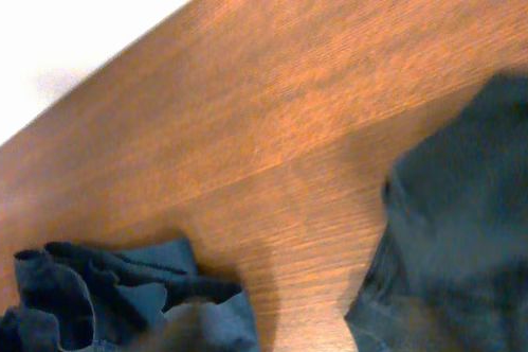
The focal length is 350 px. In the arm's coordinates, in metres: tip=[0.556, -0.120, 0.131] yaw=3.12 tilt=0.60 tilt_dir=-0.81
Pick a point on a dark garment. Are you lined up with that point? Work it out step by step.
Dark garment: pixel (502, 298)
Where the gripper would land if lowered straight down: (397, 239)
Offset right in the image: about 0.058 m
Offset up in the image: about -0.029 m
Image right, in the arm's axes = (cos(yaw), sin(yaw)) = (cos(3.12), sin(3.12)) = (-1.000, 0.022)
Image up, in the arm's axes = (-sin(yaw), cos(yaw)) = (-0.022, -1.000)
Move = offset right * image right + offset up * image up = 0.058 * (-1.000, 0.022) + (-0.029) * (-0.022, -1.000) = (-0.057, 0.030) m
New position = tip + move = (0.556, -0.120) + (-0.057, 0.030) = (0.499, -0.090) m
Length of the move = sqrt((-0.057)^2 + 0.030^2) = 0.064 m
Lined up (within 0.02 m)? 0.064 >= 0.02, so no
